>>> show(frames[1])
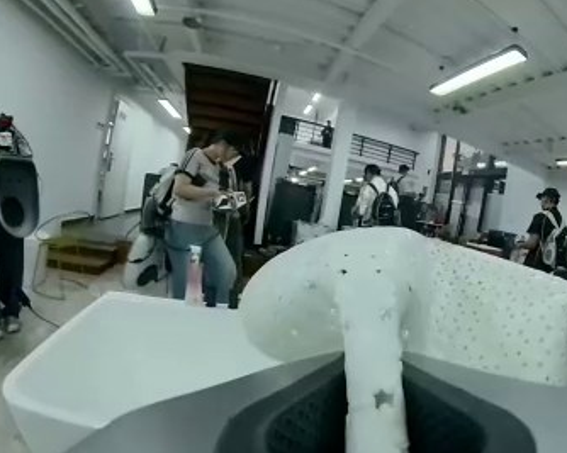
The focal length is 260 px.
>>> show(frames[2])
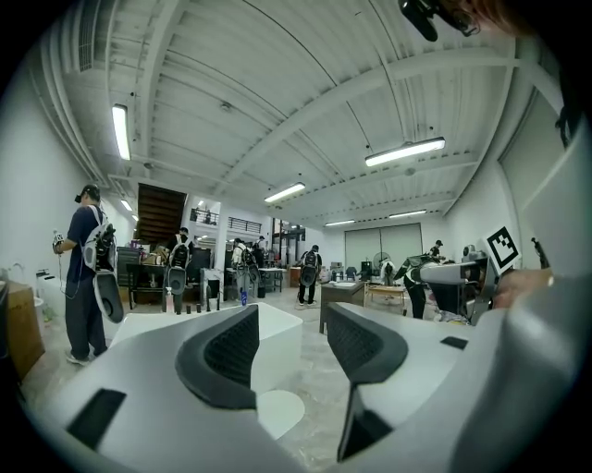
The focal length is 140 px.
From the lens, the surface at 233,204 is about 3.82 m away.
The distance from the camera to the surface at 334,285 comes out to 2.04 m.
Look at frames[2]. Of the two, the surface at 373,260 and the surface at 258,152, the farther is the surface at 373,260.
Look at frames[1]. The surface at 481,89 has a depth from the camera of 2.33 m.
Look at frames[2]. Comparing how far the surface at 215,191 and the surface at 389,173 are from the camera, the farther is the surface at 215,191.
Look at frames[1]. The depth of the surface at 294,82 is 3.23 m.
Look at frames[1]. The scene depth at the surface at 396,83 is 3.00 m.
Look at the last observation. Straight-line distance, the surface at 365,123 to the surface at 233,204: 3.66 m.
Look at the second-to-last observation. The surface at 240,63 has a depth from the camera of 3.01 m.
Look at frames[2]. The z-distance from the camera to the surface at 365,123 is 1.42 m.
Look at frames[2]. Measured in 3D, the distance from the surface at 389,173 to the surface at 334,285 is 2.39 m.
